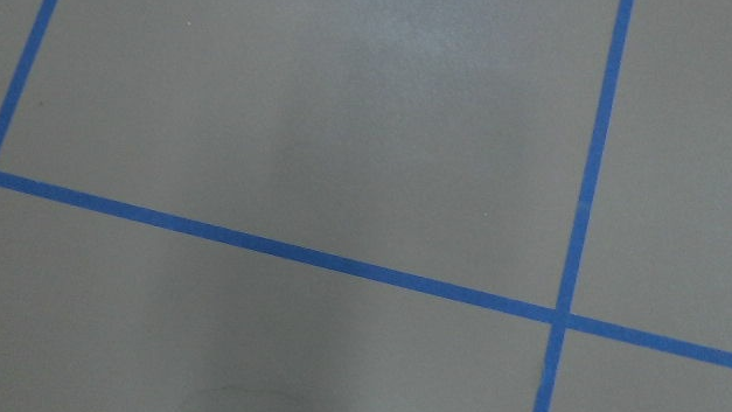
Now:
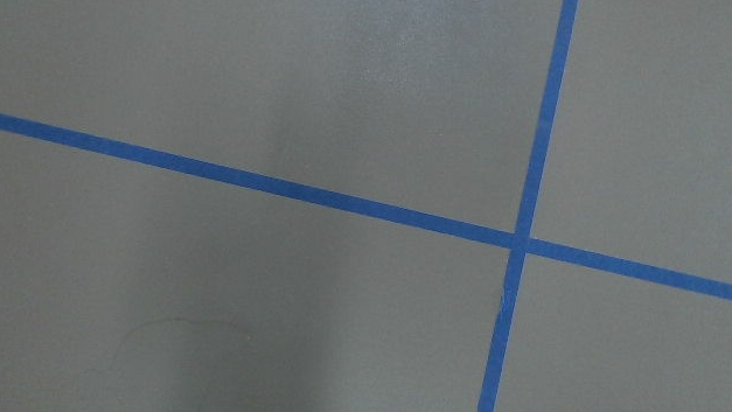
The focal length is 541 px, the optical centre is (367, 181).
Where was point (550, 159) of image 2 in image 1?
[588, 237]
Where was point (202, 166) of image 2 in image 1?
[259, 241]
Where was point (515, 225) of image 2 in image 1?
[556, 301]
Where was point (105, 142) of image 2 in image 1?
[169, 217]
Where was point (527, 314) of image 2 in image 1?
[567, 389]
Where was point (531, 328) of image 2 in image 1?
[571, 402]
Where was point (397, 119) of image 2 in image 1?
[443, 198]
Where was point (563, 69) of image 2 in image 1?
[600, 151]
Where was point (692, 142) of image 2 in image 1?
[725, 223]
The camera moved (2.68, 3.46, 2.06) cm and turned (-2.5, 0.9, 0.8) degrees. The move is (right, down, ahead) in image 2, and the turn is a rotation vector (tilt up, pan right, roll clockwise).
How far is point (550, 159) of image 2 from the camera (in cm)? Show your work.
Match in image 1: (588, 237)
Lens distortion: small
With the camera's turn undone = (588, 237) rotated by (2.5, -0.9, -0.8) degrees = (578, 210)
Disparity in y = 210 − 159 = 51 px
Pixels from centre = 210 − 181 = 29 px
Depth = (focal length × move down − pixels from centre × move ahead) / disparity = (541 × 3.46 − 29 × 2.06) / 51 = (1871.86 − 59.74) / 51 = 1812.12 / 51 = 35.5 cm
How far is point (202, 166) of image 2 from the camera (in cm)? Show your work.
Match in image 1: (259, 241)
Lens distortion: small
With the camera's turn undone = (259, 241) rotated by (2.5, -0.9, -0.8) degrees = (251, 219)
Disparity in y = 219 − 166 = 53 px
Pixels from centre = 219 − 181 = 38 px
Depth = (focal length × move down − pixels from centre × move ahead) / disparity = (541 × 3.46 − 38 × 2.06) / 53 = (1871.86 − 78.28) / 53 = 1793.58 / 53 = 33.8 cm
